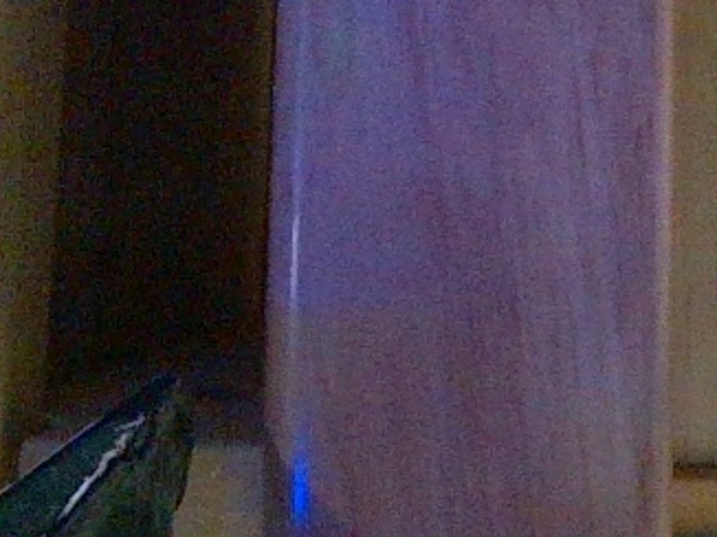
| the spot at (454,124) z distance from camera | 9.4 centimetres |
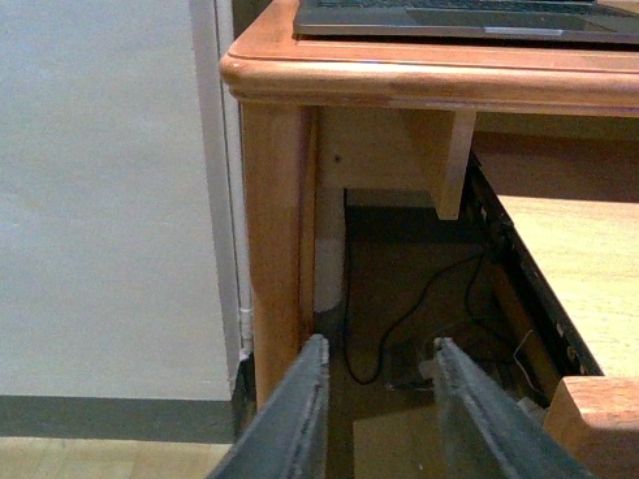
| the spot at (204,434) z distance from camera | 92.0 centimetres |
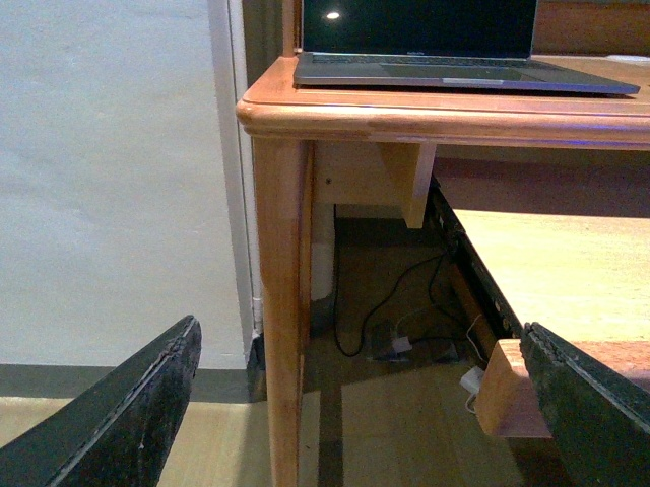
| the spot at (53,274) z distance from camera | 73.6 centimetres |
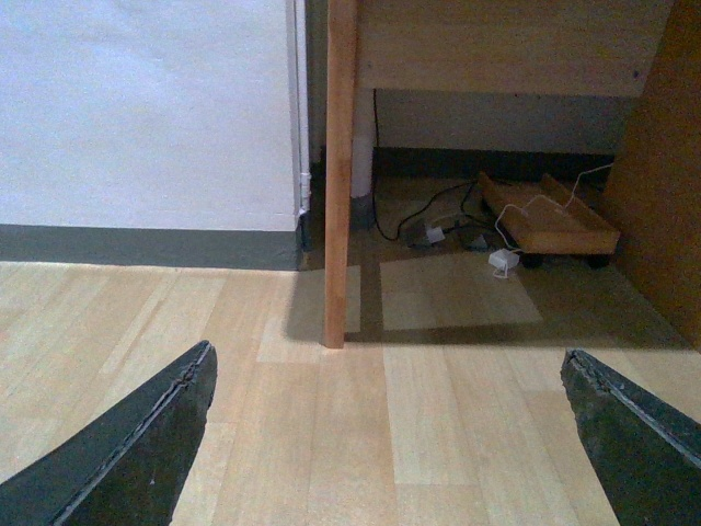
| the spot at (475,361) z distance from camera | 84.6 centimetres |
